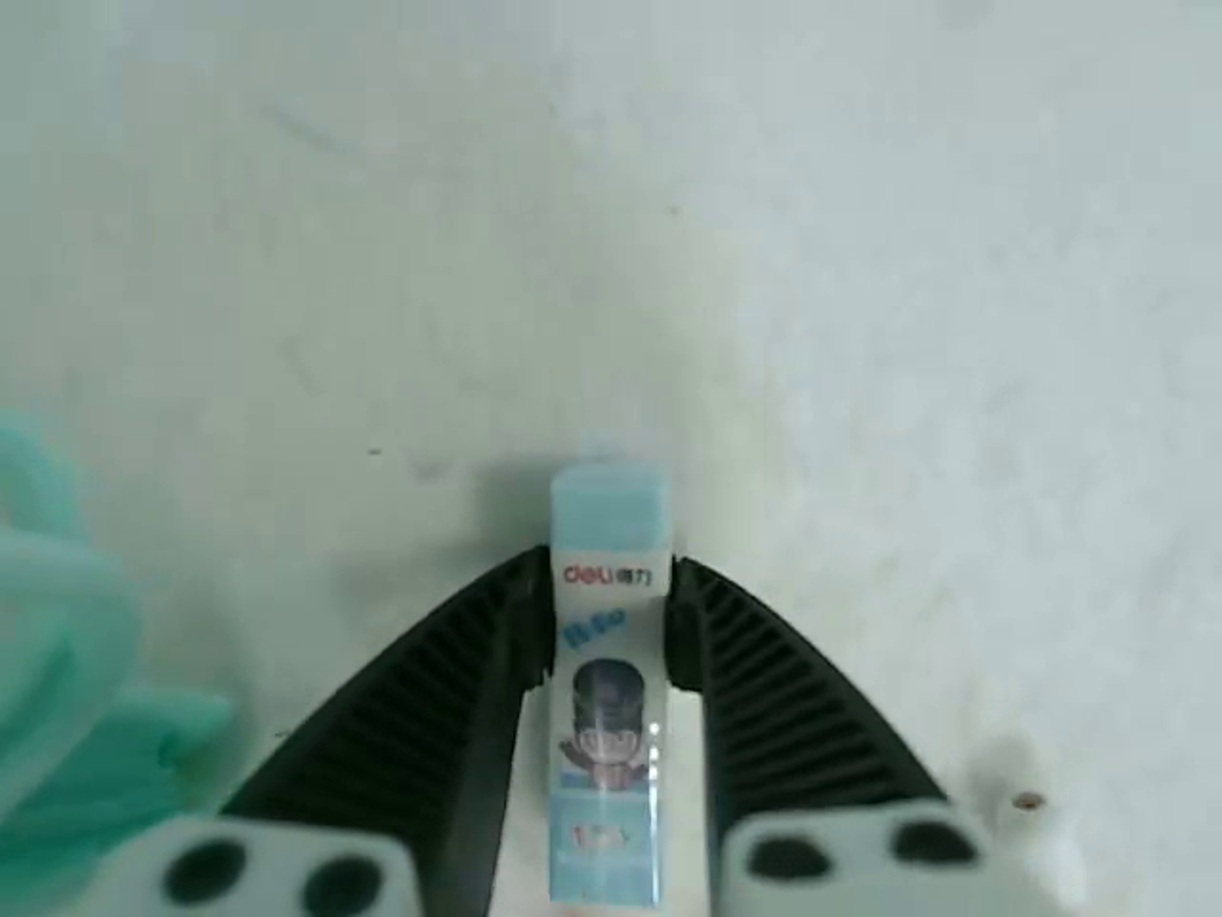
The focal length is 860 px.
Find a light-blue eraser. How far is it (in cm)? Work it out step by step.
Location: (608, 507)
Opposite edges: (552, 507), (669, 507)
Size in the image = 669 - 552 = 117 px
Actual size ≈ 1.8 cm
Distance = focal length * actual size / size in the image = 860 * 1.8 / 117 = 13.2 cm
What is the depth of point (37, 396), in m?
0.148
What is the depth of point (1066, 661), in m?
0.161
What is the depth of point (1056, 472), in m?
0.158
